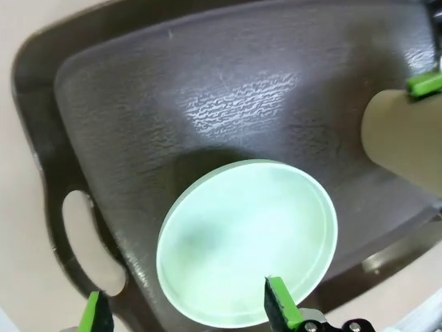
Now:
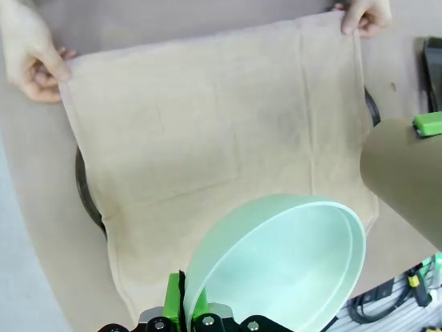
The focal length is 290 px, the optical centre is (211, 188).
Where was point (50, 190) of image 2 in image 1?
[16, 255]
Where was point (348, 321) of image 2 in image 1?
hidden
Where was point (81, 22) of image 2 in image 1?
out of view
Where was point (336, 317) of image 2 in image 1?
hidden
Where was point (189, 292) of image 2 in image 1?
moved
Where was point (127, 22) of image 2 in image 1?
out of view
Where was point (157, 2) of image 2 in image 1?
out of view
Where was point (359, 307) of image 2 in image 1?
hidden
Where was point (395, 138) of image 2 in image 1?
moved
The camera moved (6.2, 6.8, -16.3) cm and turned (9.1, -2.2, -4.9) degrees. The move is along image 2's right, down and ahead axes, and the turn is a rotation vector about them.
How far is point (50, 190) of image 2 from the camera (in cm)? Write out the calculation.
Same point in image 1: (16, 255)
Lens distortion: too large to triangulate
Depth by eye ≈ 35.2 cm
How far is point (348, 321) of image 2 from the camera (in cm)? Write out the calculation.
Same point in image 1: hidden, so can't triangulate
Depth by eye ≈ 65.1 cm
